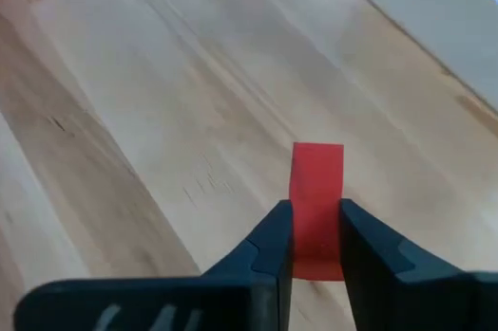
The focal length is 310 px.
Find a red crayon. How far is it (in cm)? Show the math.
Pixel: (316, 203)
Edge pixels: (316, 143), (316, 280)
Size in the image = 280 − 143 = 137 px
Actual size ≈ 4.6 cm
Depth = focal length × actual size / size in the image = 310 × 4.6 / 137 = 10.4 cm
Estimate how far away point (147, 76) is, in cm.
19.1
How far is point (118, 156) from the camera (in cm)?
17.2
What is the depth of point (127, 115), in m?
0.181
